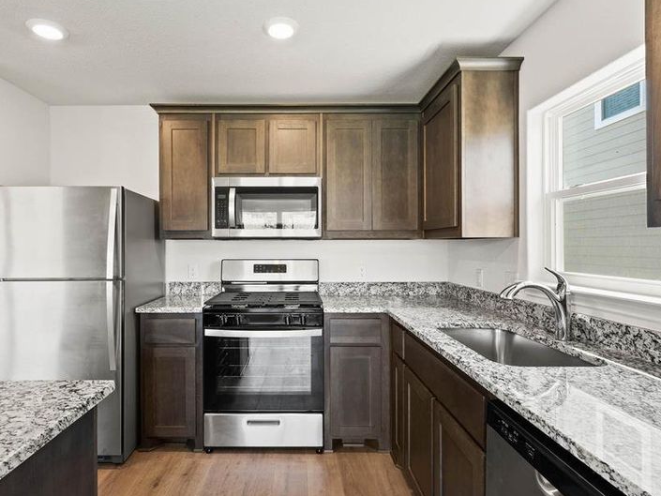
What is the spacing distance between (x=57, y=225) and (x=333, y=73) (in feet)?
6.46

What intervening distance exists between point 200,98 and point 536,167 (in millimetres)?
2329

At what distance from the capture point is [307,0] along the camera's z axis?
182cm

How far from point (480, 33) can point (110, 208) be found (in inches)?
91.9

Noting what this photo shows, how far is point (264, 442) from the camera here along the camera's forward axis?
8.57 ft

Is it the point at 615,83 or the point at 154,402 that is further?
the point at 154,402

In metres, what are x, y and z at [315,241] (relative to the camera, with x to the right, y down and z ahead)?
(-0.13, -0.06, 3.35)

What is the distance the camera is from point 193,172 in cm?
292

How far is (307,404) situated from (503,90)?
2242mm

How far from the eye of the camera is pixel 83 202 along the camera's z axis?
228 centimetres

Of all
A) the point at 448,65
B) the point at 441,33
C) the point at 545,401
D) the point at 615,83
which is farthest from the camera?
the point at 448,65

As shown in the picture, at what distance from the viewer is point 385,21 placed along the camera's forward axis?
2.03 m

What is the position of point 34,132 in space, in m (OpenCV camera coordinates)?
(-2.35, -0.92, 2.94)

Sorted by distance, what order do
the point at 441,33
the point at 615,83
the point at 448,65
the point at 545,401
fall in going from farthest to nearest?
1. the point at 448,65
2. the point at 441,33
3. the point at 615,83
4. the point at 545,401

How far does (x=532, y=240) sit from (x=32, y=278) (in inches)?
113

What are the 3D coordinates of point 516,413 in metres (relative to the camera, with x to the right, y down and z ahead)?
(0.53, 0.48, 1.21)

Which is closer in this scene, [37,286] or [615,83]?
[615,83]

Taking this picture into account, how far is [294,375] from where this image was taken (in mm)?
2655

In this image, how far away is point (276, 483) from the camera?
2.31 metres

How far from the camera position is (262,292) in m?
3.22

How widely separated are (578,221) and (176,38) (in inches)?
90.2

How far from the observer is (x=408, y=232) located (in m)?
3.11

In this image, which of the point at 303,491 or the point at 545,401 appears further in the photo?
the point at 303,491
